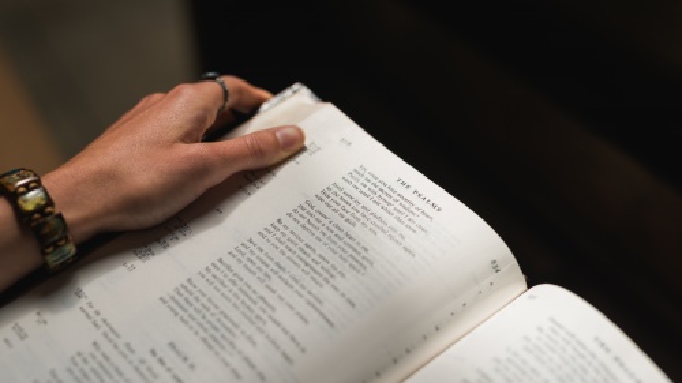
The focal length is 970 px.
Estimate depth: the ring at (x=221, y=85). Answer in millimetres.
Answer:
I'd say 545 mm.
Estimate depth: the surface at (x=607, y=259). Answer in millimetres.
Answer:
I'd say 577 mm.
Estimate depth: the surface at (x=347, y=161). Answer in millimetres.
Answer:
I'd say 509 mm.
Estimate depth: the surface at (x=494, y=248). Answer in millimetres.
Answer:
I'd say 470 mm.
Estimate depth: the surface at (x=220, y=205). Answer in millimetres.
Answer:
I'd say 500 mm.
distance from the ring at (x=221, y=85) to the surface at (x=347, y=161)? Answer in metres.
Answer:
Estimated: 0.090 m.
